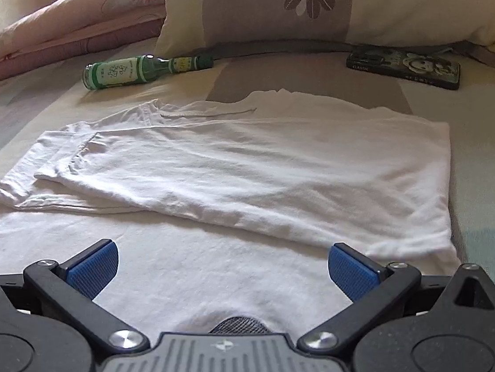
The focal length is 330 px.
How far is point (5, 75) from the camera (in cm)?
101.2
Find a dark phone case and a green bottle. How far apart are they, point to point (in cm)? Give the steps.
Dark phone case: pixel (404, 68), depth ≈ 37.1 cm
Green bottle: pixel (143, 71), depth ≈ 53.0 cm
Difference in the image plane ≈ 37.3 cm
Depth difference = 53.0 - 37.1 = 15.9 cm
Distance = √(difference in the image plane² + depth difference²) = √(37.3² + 15.9²) = 40.5 cm
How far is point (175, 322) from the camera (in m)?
0.177
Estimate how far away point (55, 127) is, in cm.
47.0
